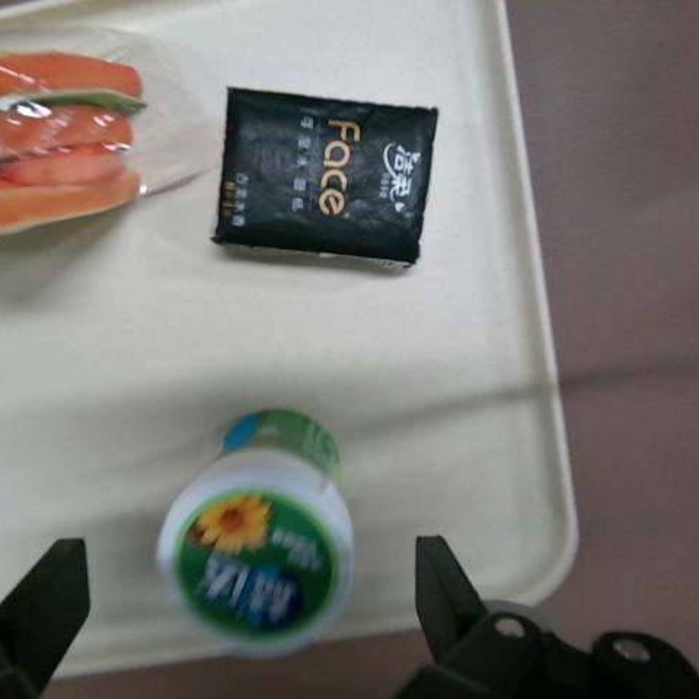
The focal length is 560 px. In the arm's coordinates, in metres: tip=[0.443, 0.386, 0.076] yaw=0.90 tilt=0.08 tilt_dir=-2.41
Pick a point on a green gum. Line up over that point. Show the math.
Green gum: at (258, 546)
Where the gripper would land: (256, 543)
Error right in the image ~ 0.001 m
Error up in the image ~ 0.001 m
Image right, in the arm's axes = (cos(yaw), sin(yaw)) = (cos(0.90), sin(0.90)) = (0.622, 0.783)
Image up, in the arm's axes = (-sin(yaw), cos(yaw)) = (-0.783, 0.622)
Move = error right * image right + error up * image up = 0.001 * (0.622, 0.783) + 0.001 * (-0.783, 0.622) = (0.000, 0.001) m
Goal = tip + move = (0.443, 0.386) + (0.000, 0.001) = (0.443, 0.387) m
Distance to move = sqrt(0.000**2 + 0.001**2) = 0.001 m
Lined up to begin with (within 0.02 m)? 0.001 < 0.02, so yes
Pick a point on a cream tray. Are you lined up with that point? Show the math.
Cream tray: at (40, 379)
Where the gripper would land: (256, 543)
Error right in the image ~ -0.102 m
Error up in the image ~ 0.032 m
Image right, in the arm's axes = (cos(yaw), sin(yaw)) = (cos(0.90), sin(0.90)) = (0.622, 0.783)
Image up, in the arm's axes = (-sin(yaw), cos(yaw)) = (-0.783, 0.622)
Move = error right * image right + error up * image up = -0.102 * (0.622, 0.783) + 0.032 * (-0.783, 0.622) = (-0.088, -0.060) m
Goal = tip + move = (0.443, 0.386) + (-0.088, -0.060) = (0.355, 0.326) m
Distance to move = sqrt((-0.088)**2 + (-0.060)**2) = 0.107 m
Lined up (within 0.02 m)? 0.107 >= 0.02, so no
